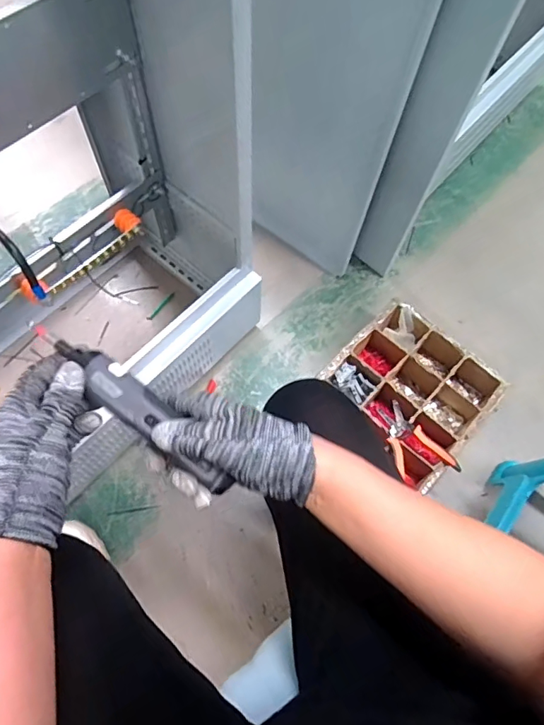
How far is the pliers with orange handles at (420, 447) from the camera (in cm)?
88.2
